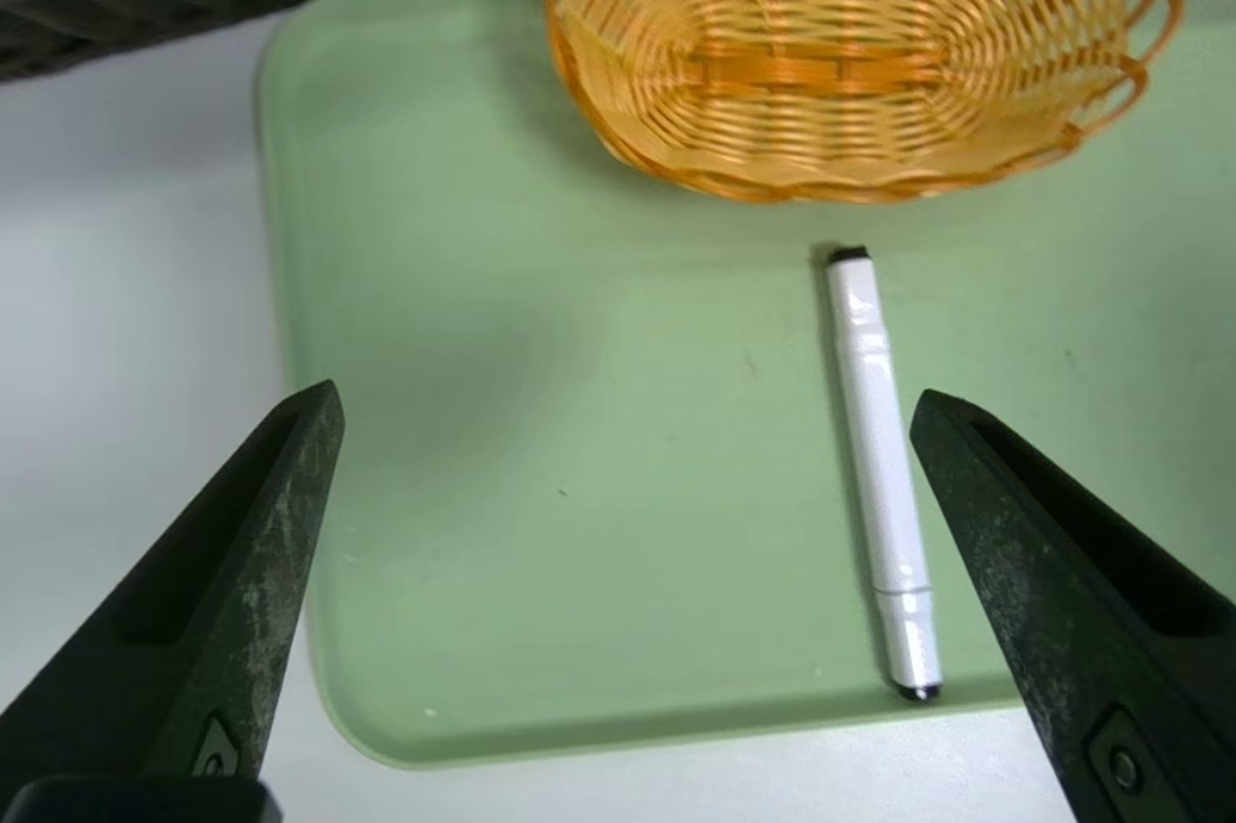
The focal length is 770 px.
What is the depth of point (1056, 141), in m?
0.224
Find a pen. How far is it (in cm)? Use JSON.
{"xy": [881, 477], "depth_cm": 25.4}
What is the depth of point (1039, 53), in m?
0.244
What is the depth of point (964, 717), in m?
0.265
